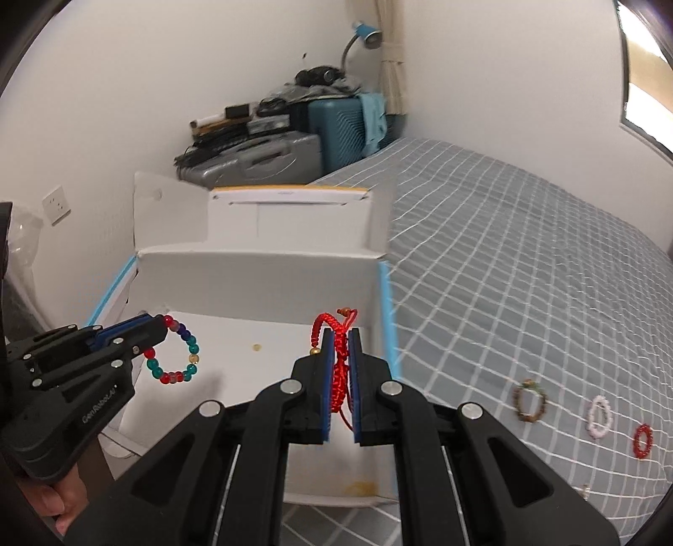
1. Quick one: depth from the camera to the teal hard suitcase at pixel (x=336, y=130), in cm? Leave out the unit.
80.2
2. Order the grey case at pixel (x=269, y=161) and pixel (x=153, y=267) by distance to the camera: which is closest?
pixel (x=153, y=267)
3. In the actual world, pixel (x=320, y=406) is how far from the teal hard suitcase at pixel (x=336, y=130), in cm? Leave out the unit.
90.7
